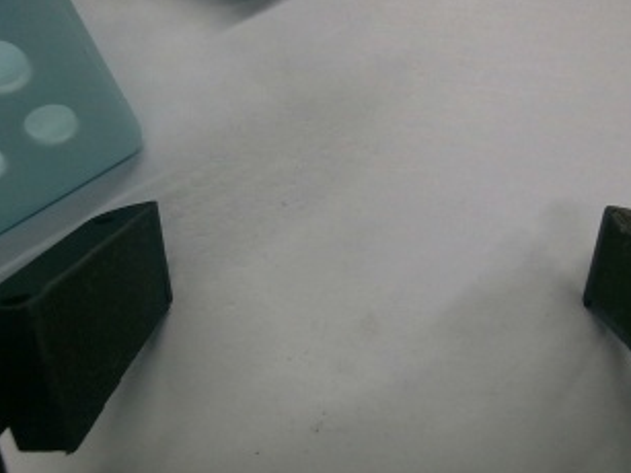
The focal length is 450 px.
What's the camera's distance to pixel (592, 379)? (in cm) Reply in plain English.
Looking through the camera, pixel (592, 379) is about 8.7 cm away.
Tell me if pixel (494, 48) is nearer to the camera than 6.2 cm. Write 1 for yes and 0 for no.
0
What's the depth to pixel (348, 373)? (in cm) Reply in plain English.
As far as I can tell, pixel (348, 373) is 9.1 cm from the camera.
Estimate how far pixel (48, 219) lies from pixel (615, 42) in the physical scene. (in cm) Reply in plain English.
Measured in 3D, the distance from pixel (615, 42) to pixel (48, 219) is 16.3 cm.
